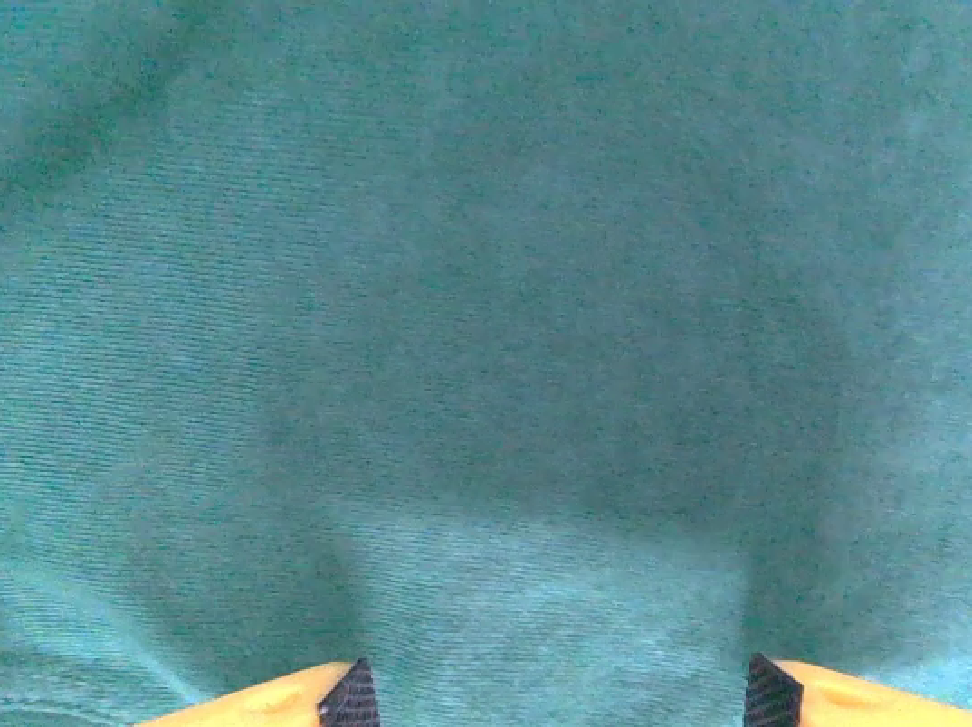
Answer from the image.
the green cloth @ (560, 357) camera depth: 0.089 metres
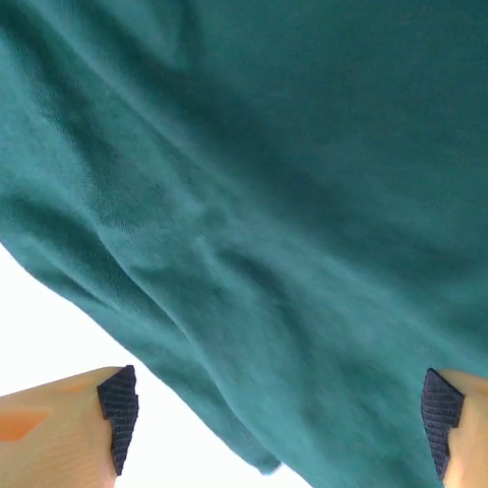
the green cloth @ (309, 202) camera depth: 0.119 metres
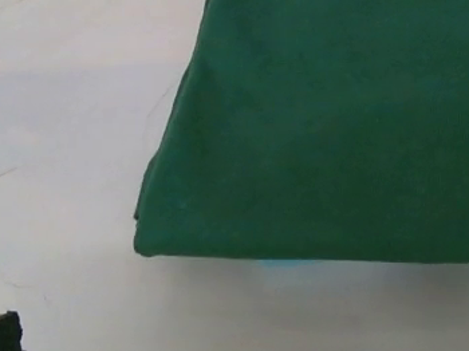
the green cloth @ (425, 95) camera depth: 0.201 metres
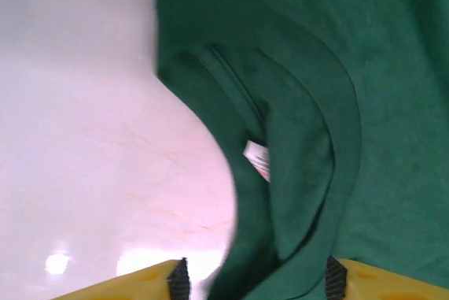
the green cloth @ (364, 75) camera depth: 0.181 metres
